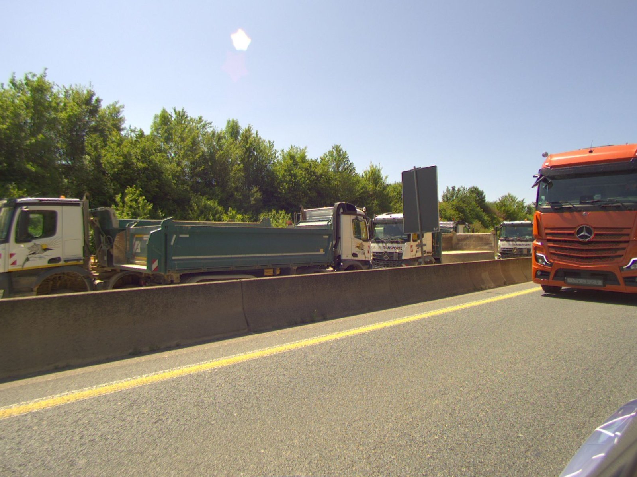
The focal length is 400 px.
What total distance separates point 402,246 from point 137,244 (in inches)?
428

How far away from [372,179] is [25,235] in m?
46.3

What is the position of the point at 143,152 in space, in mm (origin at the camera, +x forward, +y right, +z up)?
(30250, -13867, 6544)

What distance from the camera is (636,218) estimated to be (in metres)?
9.41

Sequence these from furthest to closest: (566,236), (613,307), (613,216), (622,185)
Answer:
(622,185), (566,236), (613,216), (613,307)

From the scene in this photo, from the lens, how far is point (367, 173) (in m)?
52.9

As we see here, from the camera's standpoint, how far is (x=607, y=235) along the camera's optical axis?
975 cm

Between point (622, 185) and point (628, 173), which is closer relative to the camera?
point (628, 173)

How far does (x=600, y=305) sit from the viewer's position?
929 cm

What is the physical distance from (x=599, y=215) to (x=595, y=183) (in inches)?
91.1

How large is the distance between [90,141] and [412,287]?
2854cm

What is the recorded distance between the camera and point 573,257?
1021 centimetres

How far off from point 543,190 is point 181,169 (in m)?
29.2

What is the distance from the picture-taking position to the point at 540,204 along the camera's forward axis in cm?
1091

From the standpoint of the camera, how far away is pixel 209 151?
123 ft

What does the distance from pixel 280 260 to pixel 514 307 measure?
612 centimetres

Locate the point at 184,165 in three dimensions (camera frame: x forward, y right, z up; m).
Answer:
(34.35, -11.95, 6.22)

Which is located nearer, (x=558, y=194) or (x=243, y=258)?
(x=243, y=258)

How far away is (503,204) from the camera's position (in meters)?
79.7

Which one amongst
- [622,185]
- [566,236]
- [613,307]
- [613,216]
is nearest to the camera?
[613,307]

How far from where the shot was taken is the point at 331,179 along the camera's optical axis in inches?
1787

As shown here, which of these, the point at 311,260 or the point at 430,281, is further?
the point at 311,260

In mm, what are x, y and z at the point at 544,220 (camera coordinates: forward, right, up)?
(10721, 5862, 464)
